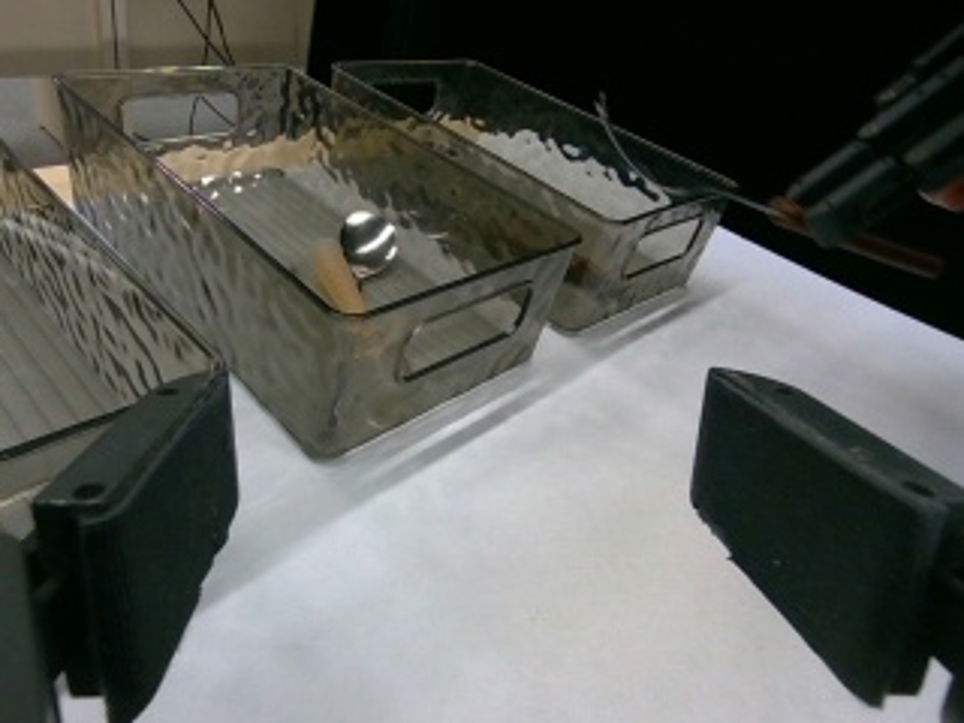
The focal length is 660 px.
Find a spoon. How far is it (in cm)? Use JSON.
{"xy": [369, 233], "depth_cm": 37.7}
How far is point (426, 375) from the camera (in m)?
0.287
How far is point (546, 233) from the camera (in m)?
0.330
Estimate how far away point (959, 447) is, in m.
0.376
